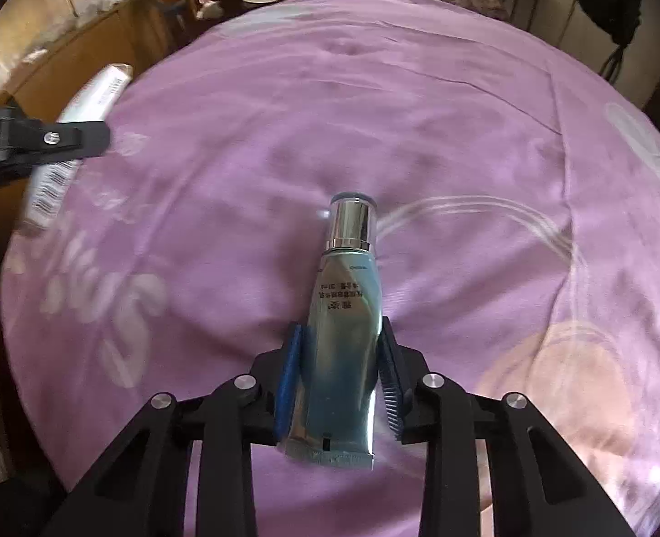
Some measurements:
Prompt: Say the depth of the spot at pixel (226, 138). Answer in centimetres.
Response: Approx. 18.4 centimetres

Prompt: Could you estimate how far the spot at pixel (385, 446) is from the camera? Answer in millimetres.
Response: Approx. 104 millimetres

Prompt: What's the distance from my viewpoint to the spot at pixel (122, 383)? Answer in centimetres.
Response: Approx. 12.4 centimetres

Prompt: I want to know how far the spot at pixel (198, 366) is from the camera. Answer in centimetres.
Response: Approx. 12.5 centimetres

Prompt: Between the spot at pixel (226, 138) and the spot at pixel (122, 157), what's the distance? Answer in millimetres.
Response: Approx. 119 millimetres

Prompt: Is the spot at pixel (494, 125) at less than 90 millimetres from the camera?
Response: No

